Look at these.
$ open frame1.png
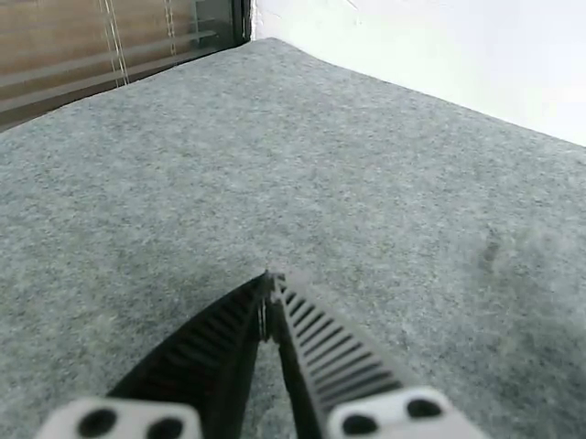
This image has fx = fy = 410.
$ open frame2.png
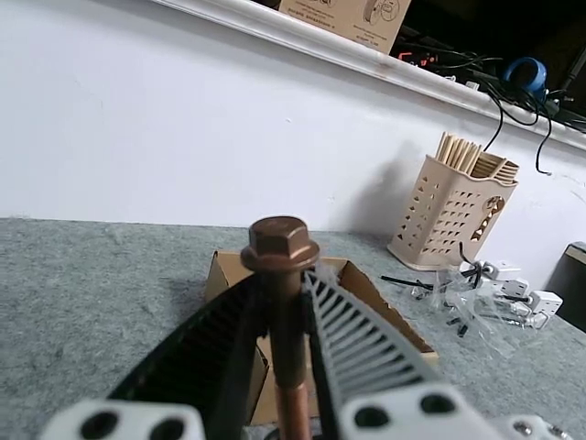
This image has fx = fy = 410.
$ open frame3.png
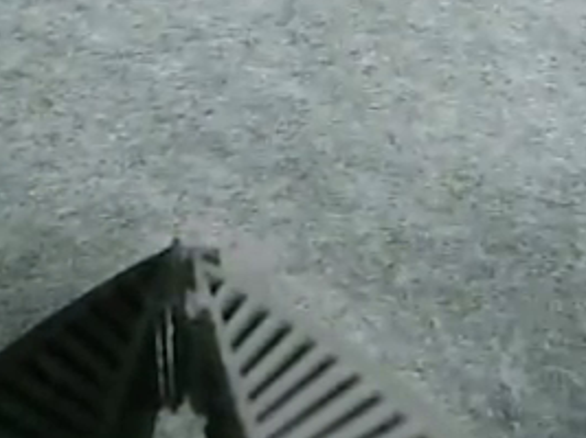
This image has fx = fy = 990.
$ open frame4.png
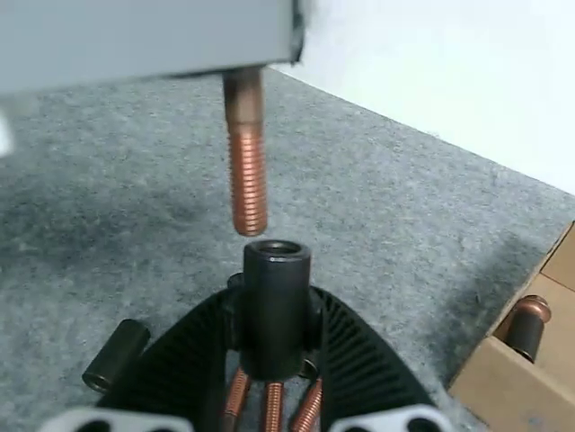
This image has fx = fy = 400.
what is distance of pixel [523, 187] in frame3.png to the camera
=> 0.281 metres
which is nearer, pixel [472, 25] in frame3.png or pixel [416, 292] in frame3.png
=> pixel [416, 292] in frame3.png
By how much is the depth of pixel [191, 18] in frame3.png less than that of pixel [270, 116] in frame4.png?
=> 0.128 metres
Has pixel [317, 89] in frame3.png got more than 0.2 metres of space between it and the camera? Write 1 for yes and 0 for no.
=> 1
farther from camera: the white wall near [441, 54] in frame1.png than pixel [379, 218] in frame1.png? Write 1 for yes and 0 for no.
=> 1
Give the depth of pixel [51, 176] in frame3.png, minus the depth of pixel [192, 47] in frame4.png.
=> 0.206 metres
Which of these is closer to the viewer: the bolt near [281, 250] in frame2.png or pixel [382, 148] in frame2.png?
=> the bolt near [281, 250] in frame2.png
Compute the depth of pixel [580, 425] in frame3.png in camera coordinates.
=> 0.230 metres
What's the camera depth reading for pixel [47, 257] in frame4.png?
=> 0.257 metres
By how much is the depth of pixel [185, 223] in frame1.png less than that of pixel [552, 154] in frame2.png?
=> 0.555 metres
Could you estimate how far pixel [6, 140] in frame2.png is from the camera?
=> 0.391 metres
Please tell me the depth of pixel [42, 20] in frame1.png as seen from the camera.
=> 0.392 metres
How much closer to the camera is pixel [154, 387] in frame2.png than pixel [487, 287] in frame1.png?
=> 0.169 metres
